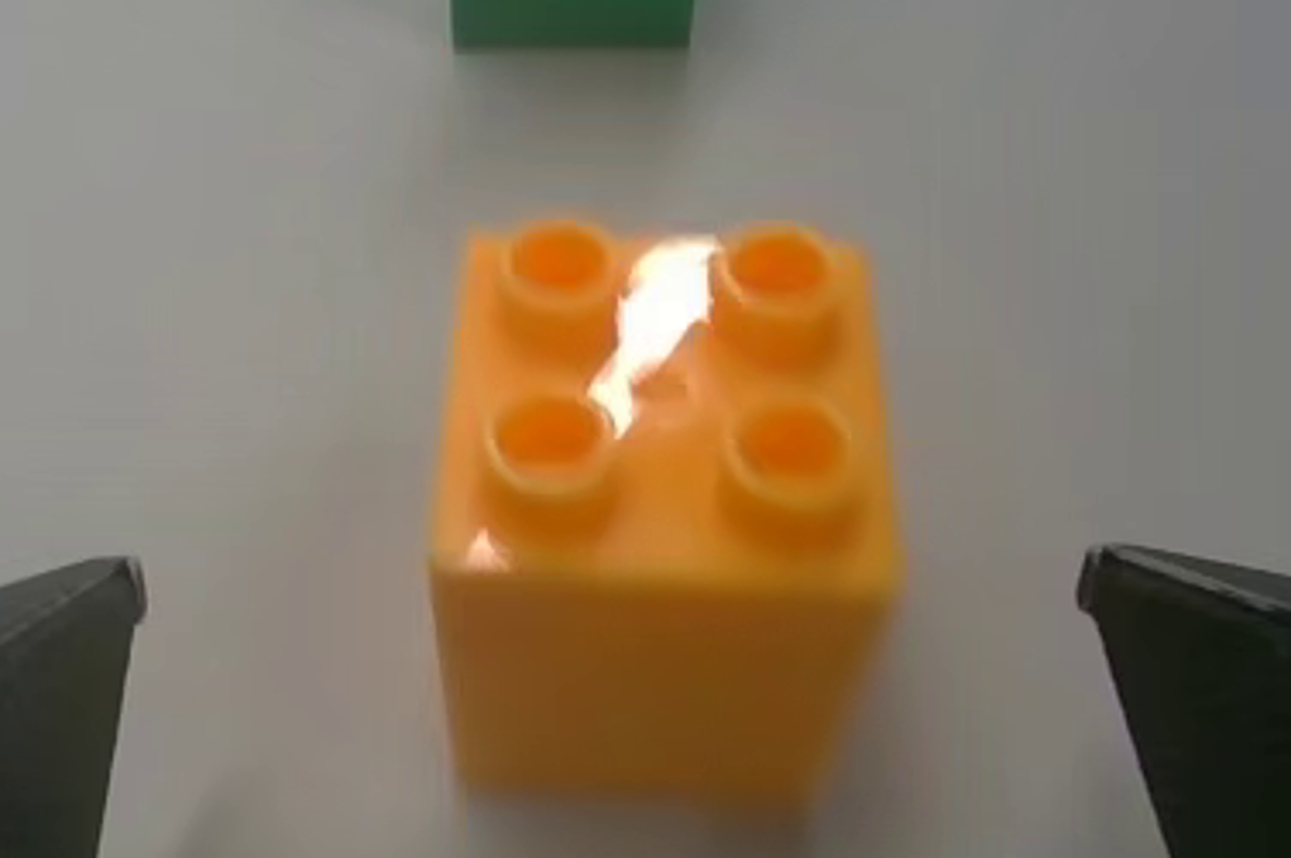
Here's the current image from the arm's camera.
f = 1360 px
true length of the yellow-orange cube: 0.045 meters
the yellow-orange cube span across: 0.031 meters
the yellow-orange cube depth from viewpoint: 0.092 meters
